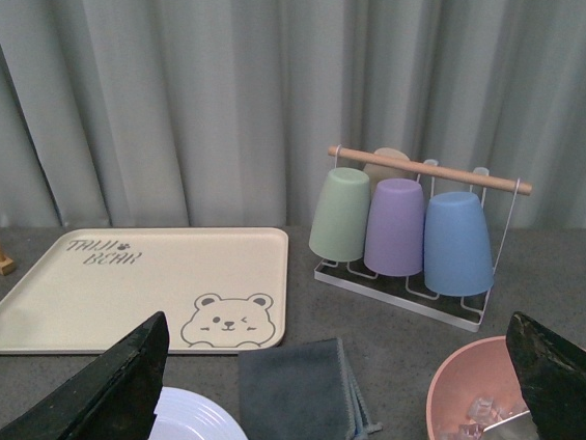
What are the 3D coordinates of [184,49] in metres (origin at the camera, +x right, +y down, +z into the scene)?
(-0.158, -0.247, 0.601)

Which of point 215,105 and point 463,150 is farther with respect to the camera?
point 463,150

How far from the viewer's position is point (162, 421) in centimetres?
37.6

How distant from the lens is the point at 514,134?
27.10 inches

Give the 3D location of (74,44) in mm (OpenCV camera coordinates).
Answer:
(-322, -259, 610)

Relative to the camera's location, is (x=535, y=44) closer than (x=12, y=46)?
No

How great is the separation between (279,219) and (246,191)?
0.085 m

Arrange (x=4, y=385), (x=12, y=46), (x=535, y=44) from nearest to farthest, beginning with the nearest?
(x=4, y=385)
(x=12, y=46)
(x=535, y=44)

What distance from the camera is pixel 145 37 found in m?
0.584

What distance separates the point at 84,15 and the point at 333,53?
35.4 centimetres

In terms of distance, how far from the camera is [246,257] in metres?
0.650

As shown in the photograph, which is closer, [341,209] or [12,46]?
[341,209]

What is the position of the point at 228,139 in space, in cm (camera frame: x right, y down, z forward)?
(-10.2, -12.7, 65.7)

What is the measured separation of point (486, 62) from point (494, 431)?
1.670ft

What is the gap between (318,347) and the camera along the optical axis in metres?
0.463

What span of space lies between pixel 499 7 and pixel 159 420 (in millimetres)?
662

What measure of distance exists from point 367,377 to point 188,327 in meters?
0.229

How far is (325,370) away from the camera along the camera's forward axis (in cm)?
44.1

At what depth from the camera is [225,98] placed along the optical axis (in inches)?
24.52

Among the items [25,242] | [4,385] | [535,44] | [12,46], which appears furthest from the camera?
[25,242]

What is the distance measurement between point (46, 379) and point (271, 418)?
26.2 cm

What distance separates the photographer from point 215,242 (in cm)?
69.2

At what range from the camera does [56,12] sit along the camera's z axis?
0.587m
